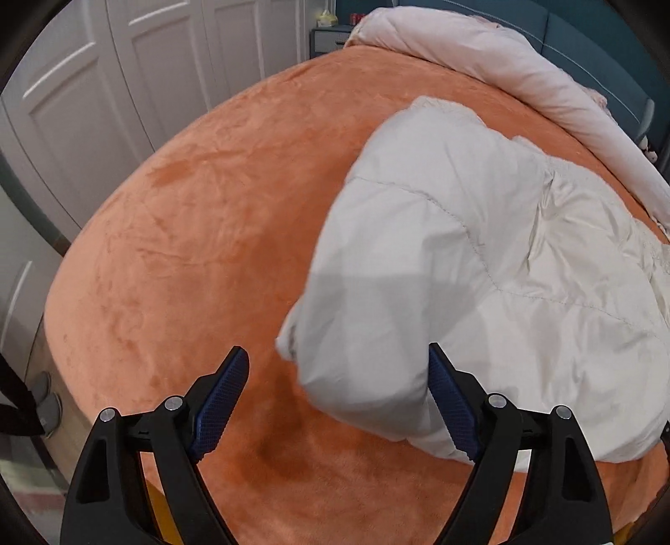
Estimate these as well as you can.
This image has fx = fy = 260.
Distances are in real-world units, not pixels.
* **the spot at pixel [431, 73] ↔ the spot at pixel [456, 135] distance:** 62 cm
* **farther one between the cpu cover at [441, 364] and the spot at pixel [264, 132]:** not in view
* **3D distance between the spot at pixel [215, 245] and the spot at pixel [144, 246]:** 8 cm
